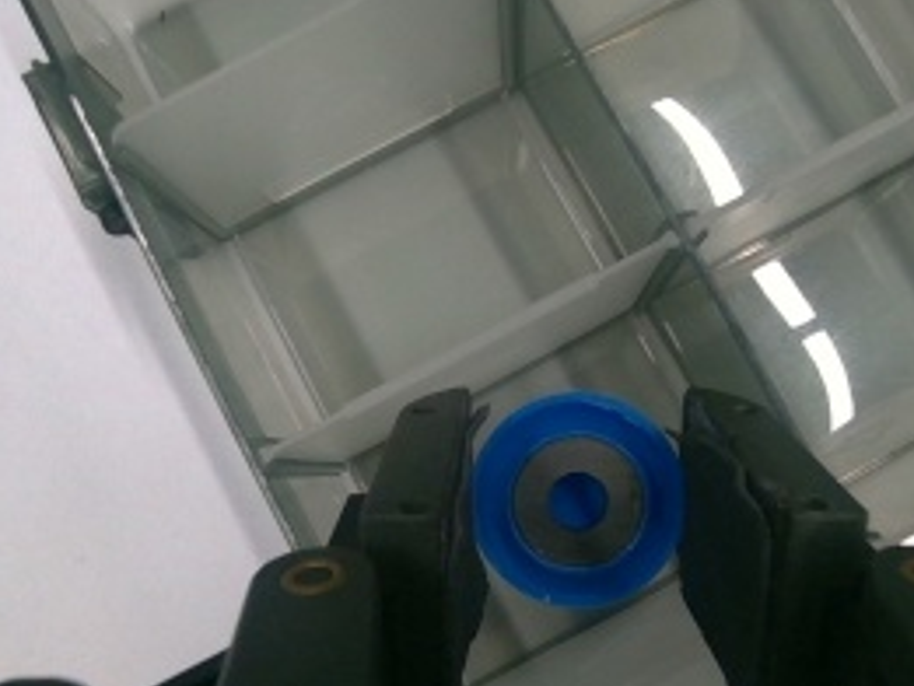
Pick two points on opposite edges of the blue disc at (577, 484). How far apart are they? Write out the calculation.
Real size ≈ 2.6 cm
Edges: (577, 393), (577, 603)
Apparent size = 603 − 393 = 210 px
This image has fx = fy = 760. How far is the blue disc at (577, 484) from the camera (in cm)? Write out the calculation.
Distance = focal length × real size / apparent size = 760 × 2.6 / 210 = 9.4 cm
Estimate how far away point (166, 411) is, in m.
0.142
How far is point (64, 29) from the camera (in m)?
0.110
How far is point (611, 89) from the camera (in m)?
0.146
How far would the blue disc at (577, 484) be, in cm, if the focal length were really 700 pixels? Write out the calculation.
Distance = focal length × real size / apparent size = 700 × 2.6 / 210 = 8.7 cm
